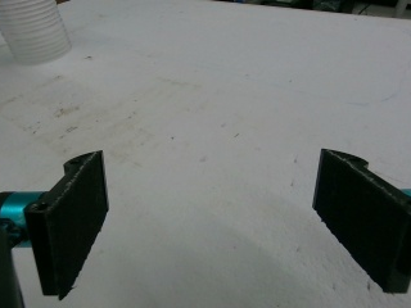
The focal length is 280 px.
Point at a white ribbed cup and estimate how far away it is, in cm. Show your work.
Pixel: (30, 28)
Endpoints: (2, 36), (59, 14)
Size in pixels = sqrt((59 - 2)^2 + (36 - 14)^2) = 61 px
True size: about 6.6 cm
Distance = focal length * true size / size in pixels = 280 * 6.6 / 61 = 30.3 cm
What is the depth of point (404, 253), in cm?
6.5
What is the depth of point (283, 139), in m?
0.18
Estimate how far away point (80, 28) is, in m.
0.41
